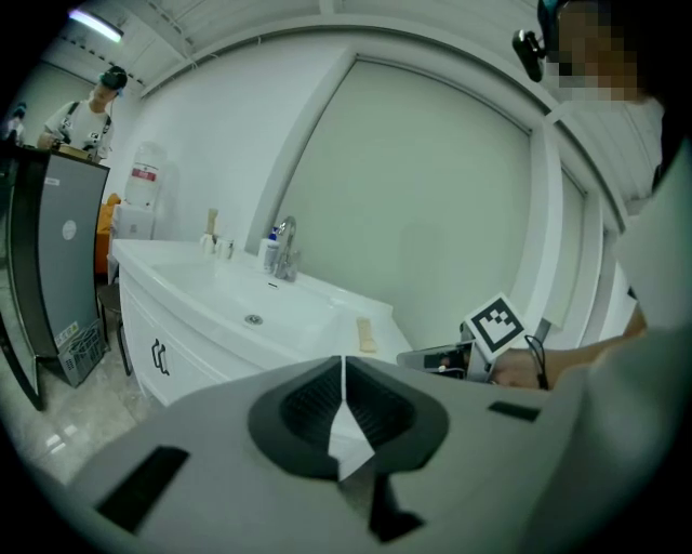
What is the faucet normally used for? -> Running water into the sink.
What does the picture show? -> A fisheye view from a gripper facing a white bathroom-style sink in a room, with a person close by on the right and another at the upper left.
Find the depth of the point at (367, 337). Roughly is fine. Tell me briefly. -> Depth: 18 in.
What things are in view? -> A white sink cabinet with a faucet, a pump bottle, a small beige item, a water dispenser, a grey cabinet-like unit, two people, a black-and-white square marker and dark gripper jaws.
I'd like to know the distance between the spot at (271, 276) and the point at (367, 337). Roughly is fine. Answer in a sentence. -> It's about 18 in.
